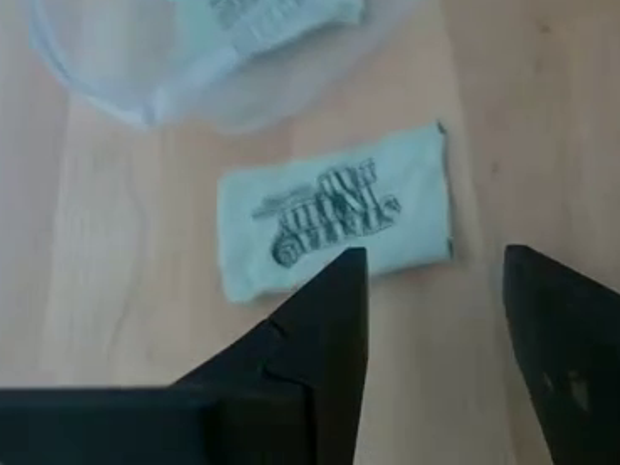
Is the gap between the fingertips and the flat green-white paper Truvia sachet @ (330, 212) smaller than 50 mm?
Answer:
yes
